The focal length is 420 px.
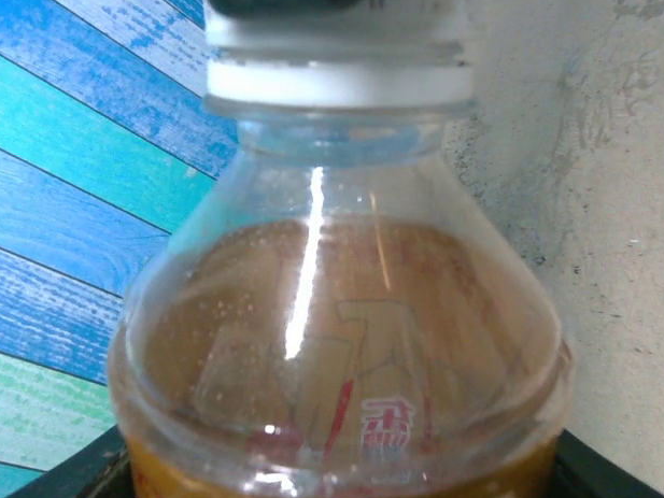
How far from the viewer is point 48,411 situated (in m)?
0.44

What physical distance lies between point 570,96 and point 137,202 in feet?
1.55

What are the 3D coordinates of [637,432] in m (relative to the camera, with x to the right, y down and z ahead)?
(0.141, 0.085, 0.192)

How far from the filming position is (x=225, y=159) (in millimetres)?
584

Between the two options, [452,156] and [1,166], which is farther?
[1,166]

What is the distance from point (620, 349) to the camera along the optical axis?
21.4 cm

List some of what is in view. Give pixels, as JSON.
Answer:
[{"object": "bottle", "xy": [342, 342]}, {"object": "cap", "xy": [338, 63]}]

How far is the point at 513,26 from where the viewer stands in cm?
43.2

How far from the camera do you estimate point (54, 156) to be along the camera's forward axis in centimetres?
47.5

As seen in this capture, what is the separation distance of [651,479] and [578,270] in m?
0.11

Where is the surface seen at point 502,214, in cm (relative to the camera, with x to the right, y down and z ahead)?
(13.1, -2.7, 32.3)

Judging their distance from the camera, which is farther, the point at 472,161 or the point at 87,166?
the point at 87,166

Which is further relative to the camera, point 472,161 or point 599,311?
point 472,161

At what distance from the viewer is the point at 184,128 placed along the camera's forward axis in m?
0.56

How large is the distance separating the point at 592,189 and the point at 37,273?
0.53 meters

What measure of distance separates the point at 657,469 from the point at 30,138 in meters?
0.60

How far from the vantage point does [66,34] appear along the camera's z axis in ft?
1.62

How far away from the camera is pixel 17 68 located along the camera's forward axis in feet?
1.52
